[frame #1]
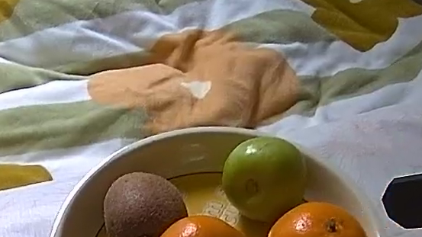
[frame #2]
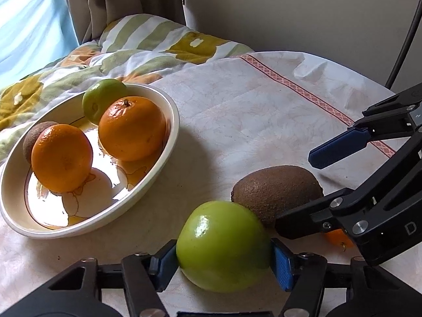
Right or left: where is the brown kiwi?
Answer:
left
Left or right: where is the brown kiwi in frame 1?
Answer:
left
